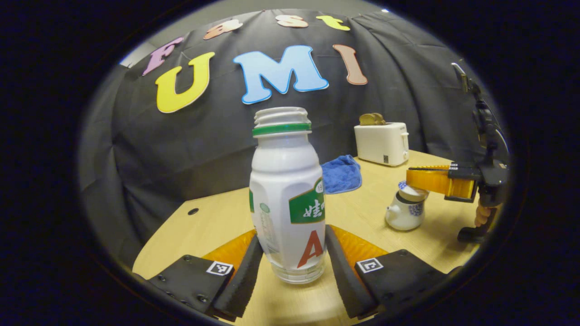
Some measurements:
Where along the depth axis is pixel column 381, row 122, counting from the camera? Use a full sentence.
The distance from the camera to pixel column 381, row 122 comes out to 49 cm.
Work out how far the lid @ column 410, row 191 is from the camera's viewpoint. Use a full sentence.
In camera coordinates, the lid @ column 410, row 191 has a depth of 17 cm.
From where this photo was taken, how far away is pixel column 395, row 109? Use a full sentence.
The estimated depth of pixel column 395, row 109 from the camera is 66 cm.
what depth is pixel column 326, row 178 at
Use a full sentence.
The distance from the camera to pixel column 326, row 178 comes out to 48 cm.
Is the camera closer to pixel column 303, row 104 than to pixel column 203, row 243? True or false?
False
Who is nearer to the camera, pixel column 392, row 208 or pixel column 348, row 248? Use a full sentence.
Between pixel column 392, row 208 and pixel column 348, row 248, the one more in the foreground is pixel column 348, row 248.
